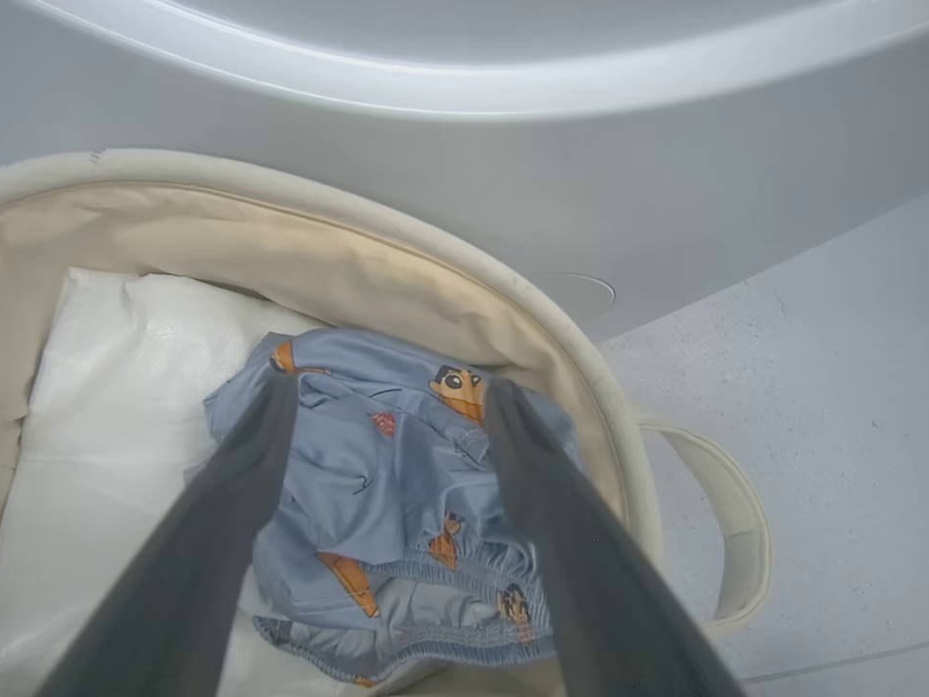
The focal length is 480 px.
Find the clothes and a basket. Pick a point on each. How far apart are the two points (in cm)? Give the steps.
Clothes: at (378, 484), depth ~ 23.2 cm
Basket: at (370, 223), depth ~ 22.3 cm
Offset in the image plane ~ 12.5 cm
Depth offset = 23.2 - 22.3 = 0.9 cm
Distance = sqrt(offset in the image plane**2 + depth offset**2) = sqrt(12.5**2 + 0.9**2) = 12.5 cm
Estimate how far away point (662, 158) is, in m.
0.212
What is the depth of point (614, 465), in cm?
21.5
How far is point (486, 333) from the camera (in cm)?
25.3
